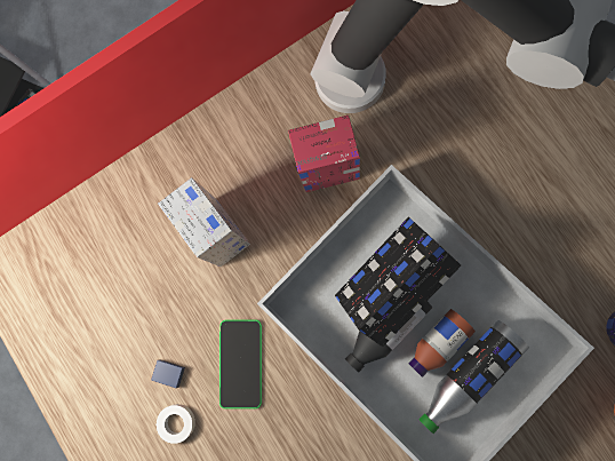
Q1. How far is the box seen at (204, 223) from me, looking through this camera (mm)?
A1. 967 millimetres

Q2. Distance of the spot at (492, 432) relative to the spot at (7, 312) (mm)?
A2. 821 millimetres

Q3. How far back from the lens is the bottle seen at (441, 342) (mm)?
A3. 1035 millimetres

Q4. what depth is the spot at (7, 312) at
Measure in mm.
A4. 1146 millimetres

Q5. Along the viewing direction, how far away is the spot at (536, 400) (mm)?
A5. 1004 millimetres

